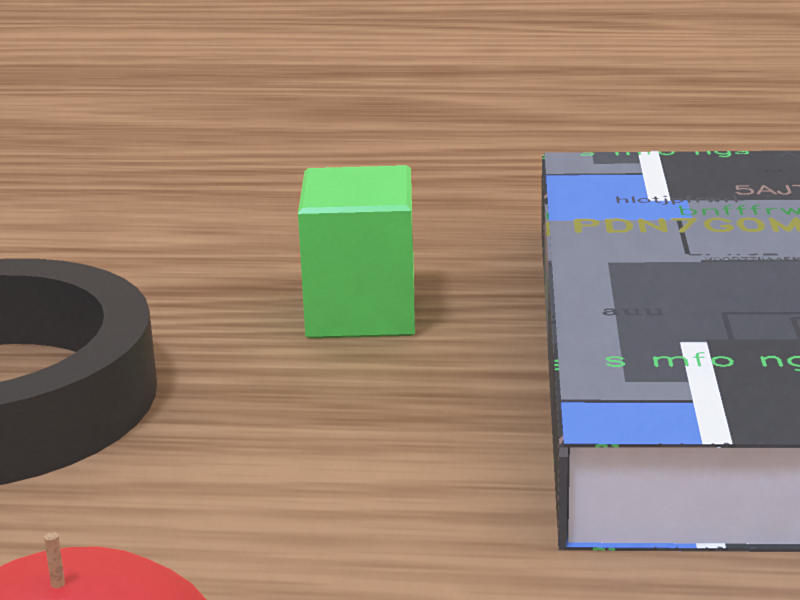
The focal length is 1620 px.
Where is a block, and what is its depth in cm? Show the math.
Position in the image: (357, 252)
Edge pixels: (353, 167), (358, 336)
Apparent size = √((358 − 353)² + (336 − 167)²) = 169 px
True size ≈ 5.5 cm
Depth = focal length × true size ÷ apparent size = 1620 × 5.5 ÷ 169 = 52.7 cm
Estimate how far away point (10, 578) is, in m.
0.293
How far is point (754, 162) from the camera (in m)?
0.557
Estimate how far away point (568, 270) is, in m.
0.479
